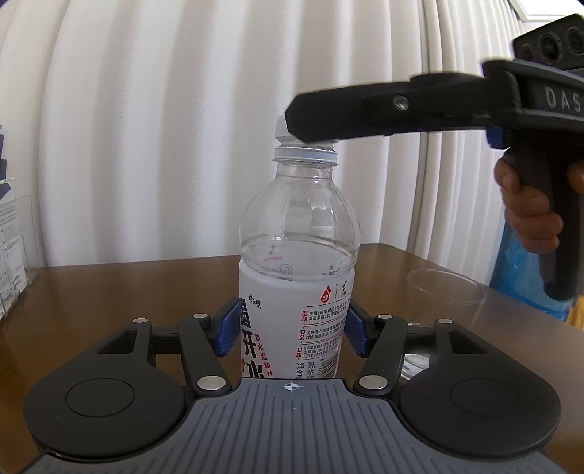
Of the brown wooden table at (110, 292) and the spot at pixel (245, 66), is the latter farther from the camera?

yes

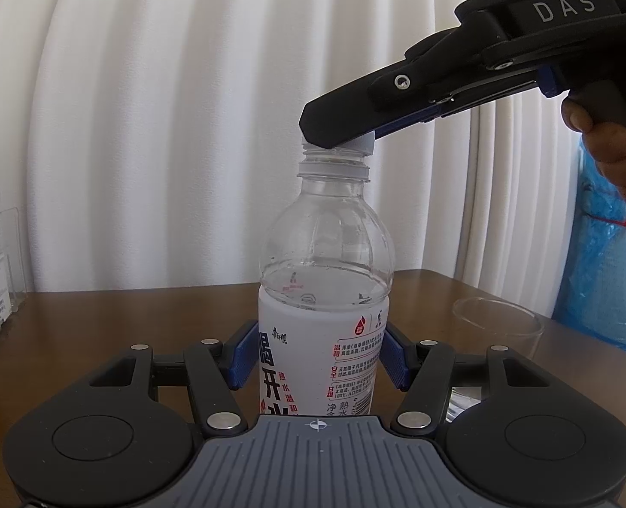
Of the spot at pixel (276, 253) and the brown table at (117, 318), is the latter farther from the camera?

yes

